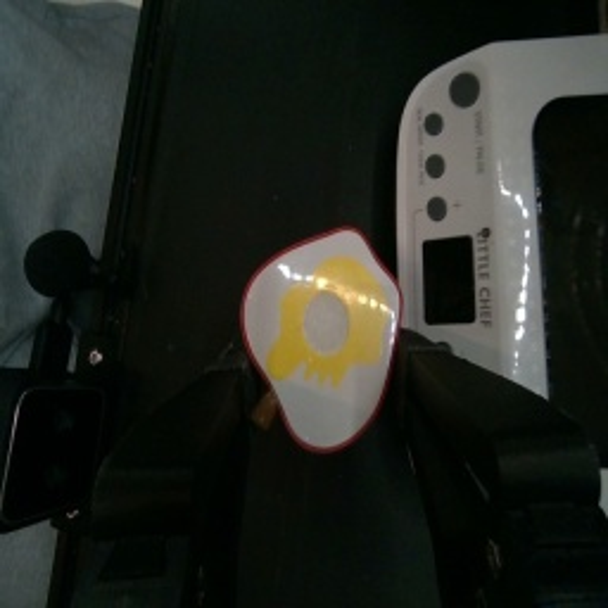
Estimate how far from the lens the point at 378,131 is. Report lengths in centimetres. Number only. 19.9
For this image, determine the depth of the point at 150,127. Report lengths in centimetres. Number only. 21.6
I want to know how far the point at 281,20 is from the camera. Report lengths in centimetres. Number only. 21.5
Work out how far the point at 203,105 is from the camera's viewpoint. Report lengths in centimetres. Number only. 21.3
